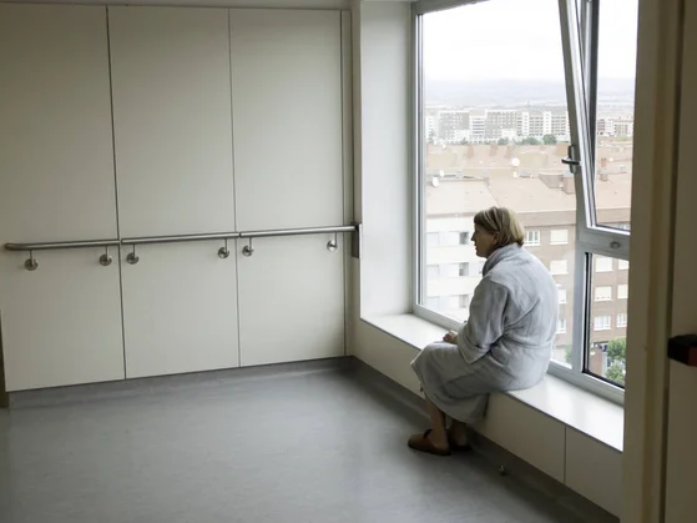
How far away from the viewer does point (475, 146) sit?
4.75 m

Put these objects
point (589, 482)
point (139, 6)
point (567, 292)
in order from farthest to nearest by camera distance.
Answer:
1. point (139, 6)
2. point (567, 292)
3. point (589, 482)

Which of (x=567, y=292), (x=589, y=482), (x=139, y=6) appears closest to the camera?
(x=589, y=482)

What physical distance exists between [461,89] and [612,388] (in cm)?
190

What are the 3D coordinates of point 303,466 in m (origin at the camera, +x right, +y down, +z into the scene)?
(-0.21, 0.96, 4.11)

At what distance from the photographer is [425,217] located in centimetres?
548

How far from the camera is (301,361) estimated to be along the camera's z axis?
560 cm

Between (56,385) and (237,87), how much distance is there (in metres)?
2.03

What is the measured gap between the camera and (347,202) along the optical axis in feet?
18.2

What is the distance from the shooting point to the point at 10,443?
176 inches

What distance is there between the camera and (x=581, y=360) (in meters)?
4.04

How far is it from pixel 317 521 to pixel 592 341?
149 centimetres

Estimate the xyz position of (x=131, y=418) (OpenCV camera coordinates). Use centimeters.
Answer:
(-120, 87, 483)

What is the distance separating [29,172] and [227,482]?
2.13 metres

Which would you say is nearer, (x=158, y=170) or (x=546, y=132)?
(x=546, y=132)

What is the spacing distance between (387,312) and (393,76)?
1.48 metres

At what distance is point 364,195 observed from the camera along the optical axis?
5.43 meters

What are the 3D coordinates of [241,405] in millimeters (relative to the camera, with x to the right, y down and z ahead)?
(-616, 824, 5040)

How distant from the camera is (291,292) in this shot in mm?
5506

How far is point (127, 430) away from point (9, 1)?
2.39 m

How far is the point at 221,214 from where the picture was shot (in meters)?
5.26

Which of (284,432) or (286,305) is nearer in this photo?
(284,432)

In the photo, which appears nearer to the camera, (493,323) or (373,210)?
(493,323)
